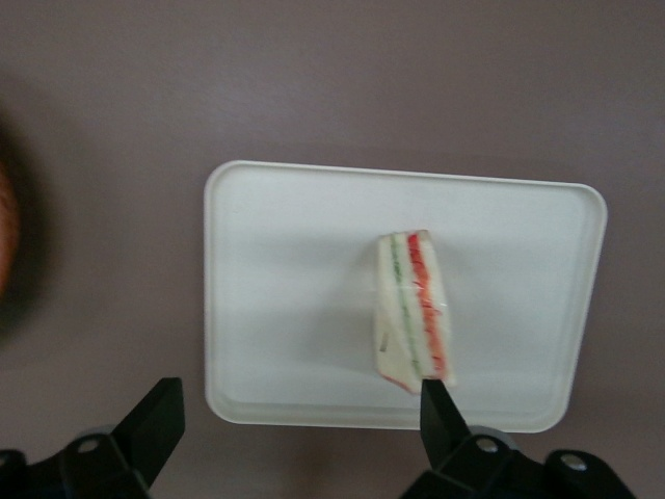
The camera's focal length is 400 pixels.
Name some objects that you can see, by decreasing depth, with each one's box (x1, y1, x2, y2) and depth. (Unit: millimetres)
white plastic tray: [205, 161, 607, 432], 388 mm
brown round object: [0, 163, 20, 296], 337 mm

